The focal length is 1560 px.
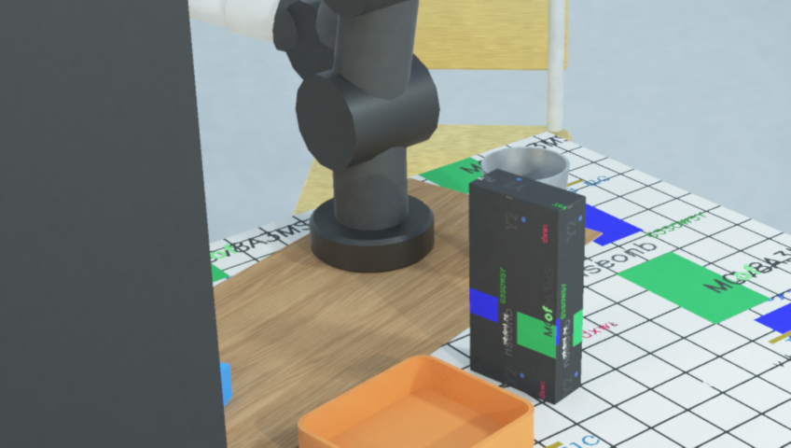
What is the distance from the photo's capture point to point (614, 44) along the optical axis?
4527 mm

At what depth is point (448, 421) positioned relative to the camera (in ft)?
4.092

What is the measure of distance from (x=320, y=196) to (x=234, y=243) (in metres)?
0.958

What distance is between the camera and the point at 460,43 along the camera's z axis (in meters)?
2.693

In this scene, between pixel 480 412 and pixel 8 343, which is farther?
pixel 480 412

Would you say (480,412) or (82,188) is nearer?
(82,188)

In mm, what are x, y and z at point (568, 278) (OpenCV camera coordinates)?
(137, 43, 1232)

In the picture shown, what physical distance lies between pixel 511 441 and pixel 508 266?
0.146 meters

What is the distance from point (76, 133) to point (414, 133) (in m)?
0.606

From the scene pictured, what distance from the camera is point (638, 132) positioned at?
392.2 centimetres

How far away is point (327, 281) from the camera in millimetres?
1474

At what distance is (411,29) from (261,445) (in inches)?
16.27

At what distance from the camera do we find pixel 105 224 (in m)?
0.927

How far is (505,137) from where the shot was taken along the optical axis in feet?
8.903

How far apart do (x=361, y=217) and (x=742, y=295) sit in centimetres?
36.3

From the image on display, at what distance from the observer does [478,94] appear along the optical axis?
13.742 feet

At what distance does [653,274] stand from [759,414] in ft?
0.822

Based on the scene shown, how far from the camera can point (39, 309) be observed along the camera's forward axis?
0.923 metres

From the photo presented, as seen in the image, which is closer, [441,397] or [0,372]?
[0,372]

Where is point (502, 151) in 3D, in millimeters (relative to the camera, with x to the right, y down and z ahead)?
(100, -68, 1460)

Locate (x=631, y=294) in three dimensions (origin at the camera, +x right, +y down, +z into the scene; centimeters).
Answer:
(21.8, 6.5, 143.8)
